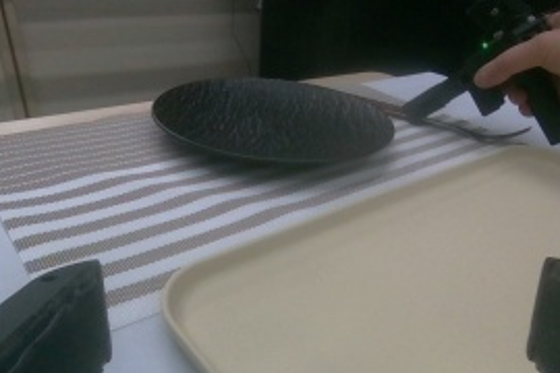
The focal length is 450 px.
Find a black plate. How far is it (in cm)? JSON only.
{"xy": [260, 119], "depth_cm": 42.0}
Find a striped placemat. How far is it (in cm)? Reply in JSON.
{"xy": [108, 195], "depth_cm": 29.6}
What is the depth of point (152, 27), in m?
1.481
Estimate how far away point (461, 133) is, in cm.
45.7
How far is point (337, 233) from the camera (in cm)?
27.7
